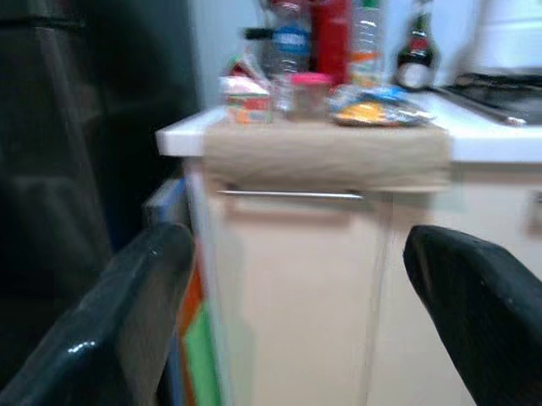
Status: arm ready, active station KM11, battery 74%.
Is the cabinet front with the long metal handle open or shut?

It looks shut

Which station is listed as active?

KM11

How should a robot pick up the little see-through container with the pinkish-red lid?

Grip it gently around its sides and keep it upright, taking care not to knock the things crowded around it.

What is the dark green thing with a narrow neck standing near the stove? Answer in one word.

Bottle

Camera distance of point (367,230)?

The range from the camera to point (367,230) is 53.1 centimetres.

